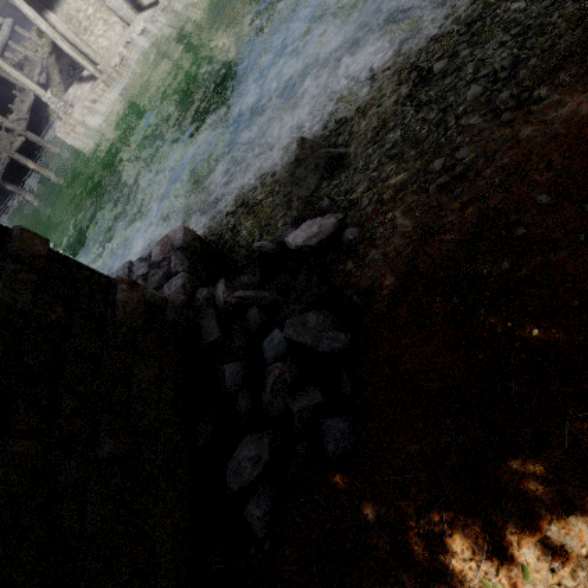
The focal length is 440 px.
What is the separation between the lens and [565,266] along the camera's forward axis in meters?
3.73

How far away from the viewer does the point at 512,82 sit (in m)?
5.57

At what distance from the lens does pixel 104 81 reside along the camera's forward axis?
857 inches

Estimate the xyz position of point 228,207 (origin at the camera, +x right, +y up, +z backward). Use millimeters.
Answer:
(-1542, 2031, -10543)

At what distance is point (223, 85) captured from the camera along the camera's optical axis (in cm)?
1569

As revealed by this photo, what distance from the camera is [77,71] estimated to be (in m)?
28.8

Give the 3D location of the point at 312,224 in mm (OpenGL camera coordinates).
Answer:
(265, 1012, -6502)

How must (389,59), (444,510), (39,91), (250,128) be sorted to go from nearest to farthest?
1. (444,510)
2. (389,59)
3. (250,128)
4. (39,91)

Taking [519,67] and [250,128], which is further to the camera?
[250,128]

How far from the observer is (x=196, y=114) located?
16188 mm

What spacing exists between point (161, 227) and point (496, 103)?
10380 mm

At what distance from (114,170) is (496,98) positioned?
18.1m

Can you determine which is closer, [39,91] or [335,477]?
[335,477]

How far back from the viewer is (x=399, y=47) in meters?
8.63

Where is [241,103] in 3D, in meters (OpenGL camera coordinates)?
(-1.65, 5.94, -13.95)

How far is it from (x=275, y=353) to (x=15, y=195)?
2914cm

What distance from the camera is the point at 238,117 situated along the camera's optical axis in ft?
44.5

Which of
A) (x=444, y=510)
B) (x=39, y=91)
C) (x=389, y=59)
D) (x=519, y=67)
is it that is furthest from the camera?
(x=39, y=91)

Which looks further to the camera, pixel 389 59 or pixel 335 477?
pixel 389 59

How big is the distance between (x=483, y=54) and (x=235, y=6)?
49.8 ft

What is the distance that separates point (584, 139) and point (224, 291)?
484cm

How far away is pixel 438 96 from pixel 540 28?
1.45m

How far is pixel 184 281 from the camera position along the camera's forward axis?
7.48 m
